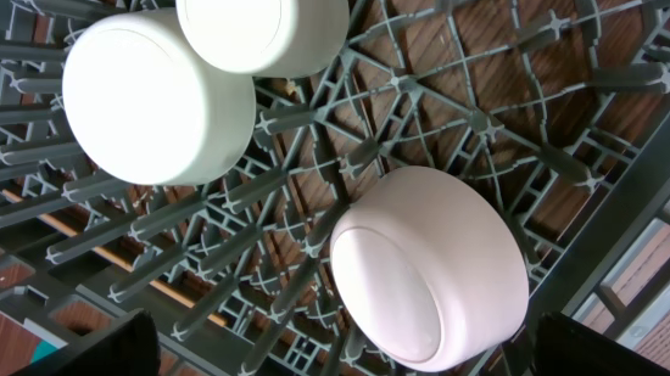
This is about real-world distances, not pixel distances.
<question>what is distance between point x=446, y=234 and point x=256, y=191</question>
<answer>13.3 cm</answer>
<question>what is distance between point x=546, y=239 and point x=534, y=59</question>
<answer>12.3 cm</answer>
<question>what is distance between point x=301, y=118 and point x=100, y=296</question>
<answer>22.1 cm</answer>
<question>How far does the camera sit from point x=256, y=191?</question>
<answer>26.6 cm</answer>
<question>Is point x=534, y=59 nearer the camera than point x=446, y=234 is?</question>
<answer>nope</answer>
